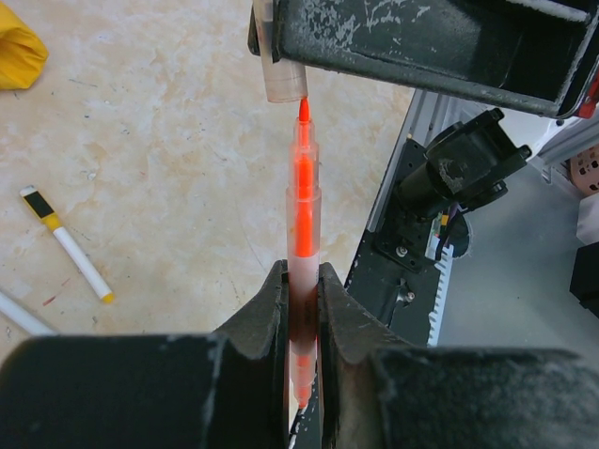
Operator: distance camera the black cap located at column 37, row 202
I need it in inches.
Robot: It's about 11.4 inches away.
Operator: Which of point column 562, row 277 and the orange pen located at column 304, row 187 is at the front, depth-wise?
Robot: The orange pen located at column 304, row 187, I think.
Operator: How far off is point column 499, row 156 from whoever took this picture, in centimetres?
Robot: 35.4 centimetres, roughly.
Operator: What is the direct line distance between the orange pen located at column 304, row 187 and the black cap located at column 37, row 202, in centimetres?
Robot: About 28.4 centimetres, straight-line.
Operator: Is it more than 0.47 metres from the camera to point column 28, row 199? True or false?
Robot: False.
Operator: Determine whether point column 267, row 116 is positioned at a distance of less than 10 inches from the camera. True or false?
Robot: False.
